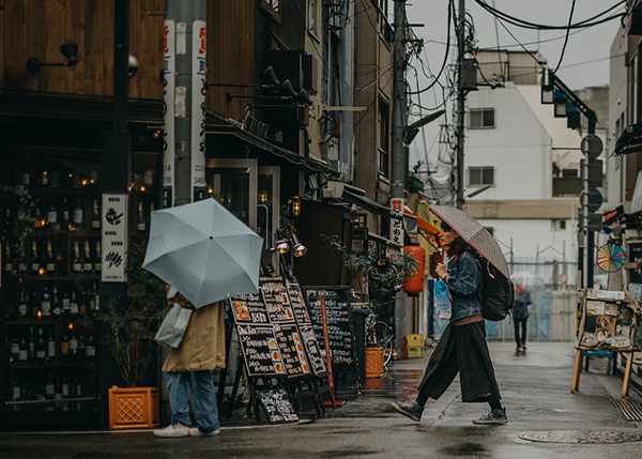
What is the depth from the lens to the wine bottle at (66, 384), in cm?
1347.7
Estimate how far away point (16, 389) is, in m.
13.125
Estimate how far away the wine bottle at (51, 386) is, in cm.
1336.7
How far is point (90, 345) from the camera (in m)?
13.578
